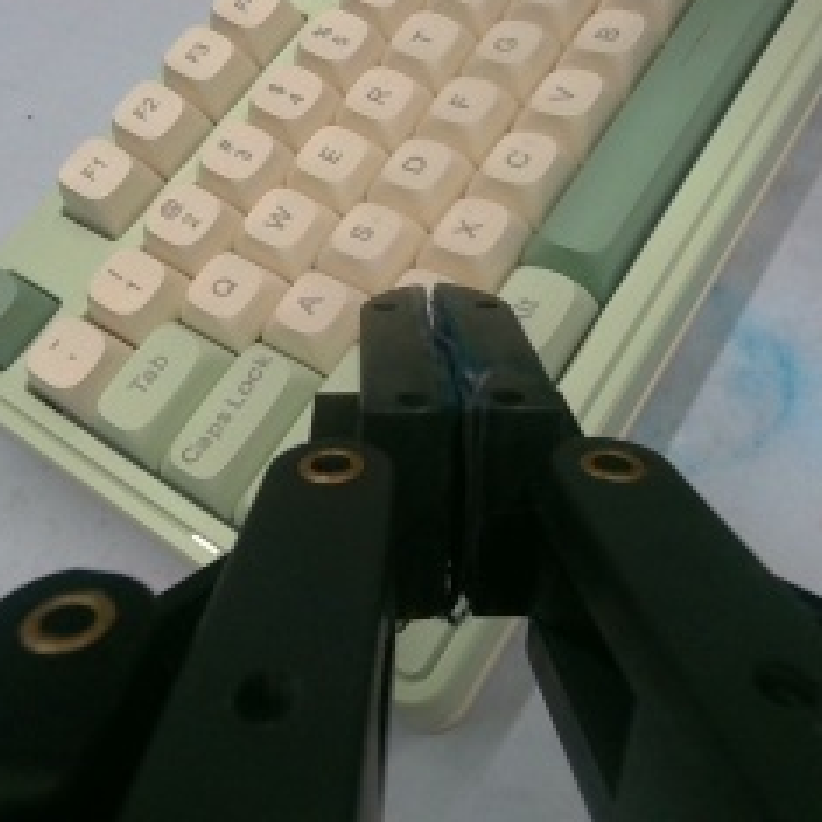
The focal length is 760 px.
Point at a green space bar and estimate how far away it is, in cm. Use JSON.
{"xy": [585, 243], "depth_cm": 14.0}
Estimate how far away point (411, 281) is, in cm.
14.7
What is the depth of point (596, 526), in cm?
6.9
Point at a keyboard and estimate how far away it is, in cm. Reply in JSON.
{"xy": [515, 141], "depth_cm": 15.4}
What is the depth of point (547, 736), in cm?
13.0
